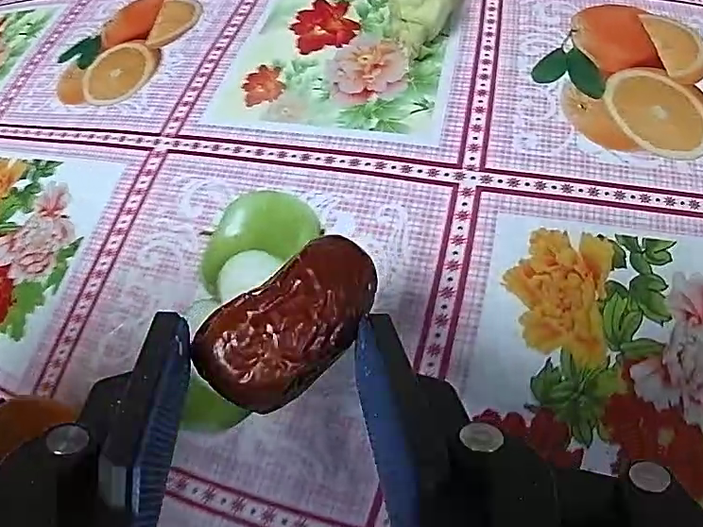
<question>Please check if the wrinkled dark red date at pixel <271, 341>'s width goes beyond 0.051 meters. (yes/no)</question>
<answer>no</answer>
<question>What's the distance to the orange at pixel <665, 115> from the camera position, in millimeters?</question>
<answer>182 millimeters</answer>
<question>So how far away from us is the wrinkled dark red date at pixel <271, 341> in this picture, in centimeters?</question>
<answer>11.8 centimeters</answer>
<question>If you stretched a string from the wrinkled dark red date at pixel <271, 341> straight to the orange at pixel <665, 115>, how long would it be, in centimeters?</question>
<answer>17.2 centimeters</answer>
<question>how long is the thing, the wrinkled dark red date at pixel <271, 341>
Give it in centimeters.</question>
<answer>4.4 centimeters</answer>
